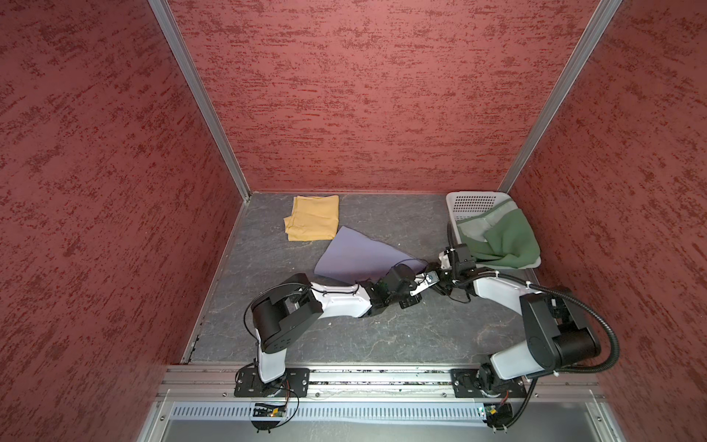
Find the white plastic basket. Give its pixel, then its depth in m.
(460, 205), 1.144 m
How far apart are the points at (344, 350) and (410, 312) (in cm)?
24.6
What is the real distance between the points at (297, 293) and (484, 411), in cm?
62.4
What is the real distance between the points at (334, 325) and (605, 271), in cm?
80.1
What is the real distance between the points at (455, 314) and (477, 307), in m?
0.085
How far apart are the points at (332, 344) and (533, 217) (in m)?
0.906
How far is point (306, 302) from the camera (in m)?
0.478
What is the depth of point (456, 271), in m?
0.742
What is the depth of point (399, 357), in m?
0.802
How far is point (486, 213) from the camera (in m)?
1.155
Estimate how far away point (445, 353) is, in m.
0.810
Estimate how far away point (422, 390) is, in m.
0.747
